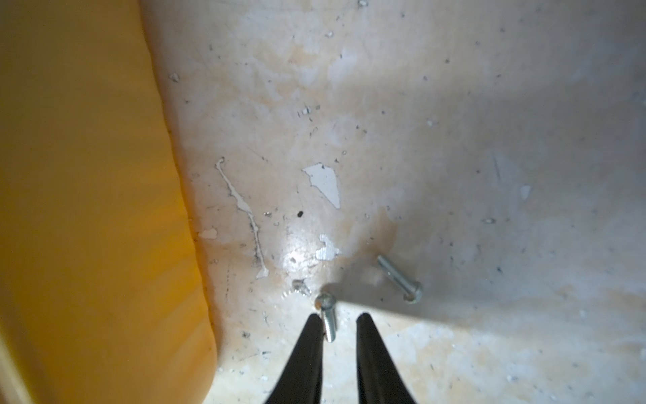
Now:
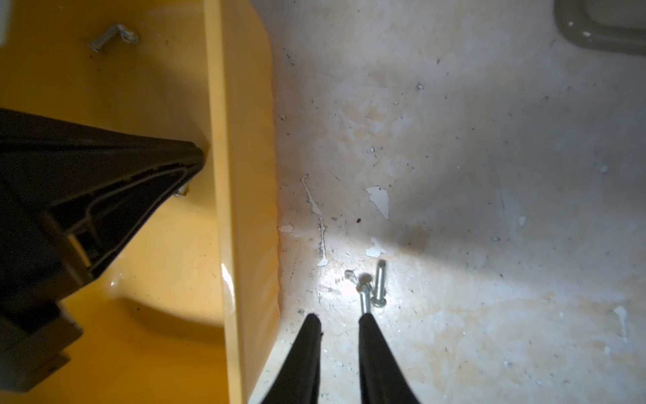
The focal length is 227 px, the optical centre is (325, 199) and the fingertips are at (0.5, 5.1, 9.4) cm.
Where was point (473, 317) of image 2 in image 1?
[464, 326]
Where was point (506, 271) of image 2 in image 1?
[506, 263]
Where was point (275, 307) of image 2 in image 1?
[205, 334]
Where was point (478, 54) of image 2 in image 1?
out of view
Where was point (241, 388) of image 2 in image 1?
out of view
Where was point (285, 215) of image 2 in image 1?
[204, 216]
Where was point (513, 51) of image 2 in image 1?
out of view
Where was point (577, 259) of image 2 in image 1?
[605, 238]
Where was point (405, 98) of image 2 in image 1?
[342, 24]
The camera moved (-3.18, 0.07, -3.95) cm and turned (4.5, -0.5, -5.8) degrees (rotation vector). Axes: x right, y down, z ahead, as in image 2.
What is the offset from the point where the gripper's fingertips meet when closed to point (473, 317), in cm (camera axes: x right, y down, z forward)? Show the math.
In image 1: (464, 326)
Lens distortion: small
Without the rotation = (464, 326) rotated by (-4.5, 0.5, 5.8) degrees = (459, 366)
Parallax in y = 366 - 317 = 49 px
Pixels from centre = 366 - 199 = 167 px
Depth = (focal length * move down - pixels from centre * move ahead) / parallax = (227 * 0.07 - 167 * (-3.95)) / 49 = (15.89 - (-659.65)) / 49 = 675.54 / 49 = 13.8 cm
Right of the camera ~ 9.0 cm
Down from the camera ~ 6.7 cm
Offset = (right, down, depth) - fingertips = (9.0, 6.7, 13.8) - (0.5, 5.1, 9.4) = (8.5, 1.6, 4.4) cm
Between the fingers? no
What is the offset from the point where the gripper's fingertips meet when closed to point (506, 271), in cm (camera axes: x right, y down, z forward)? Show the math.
In image 1: (506, 263)
Lens distortion: small
Without the rotation = (506, 263) rotated by (-4.5, 0.5, 5.8) degrees = (506, 302)
Parallax in y = 302 - 271 = 31 px
Pixels from centre = 302 - 199 = 103 px
Depth = (focal length * move down - pixels from centre * move ahead) / parallax = (227 * 0.07 - 103 * (-3.95)) / 31 = (15.89 - (-406.85)) / 31 = 422.74 / 31 = 13.6 cm
Right of the camera ~ 10.9 cm
Down from the camera ~ 4.0 cm
Offset = (right, down, depth) - fingertips = (10.9, 4.0, 13.6) - (0.5, 5.1, 9.4) = (10.4, -1.1, 4.2) cm
Between the fingers? no
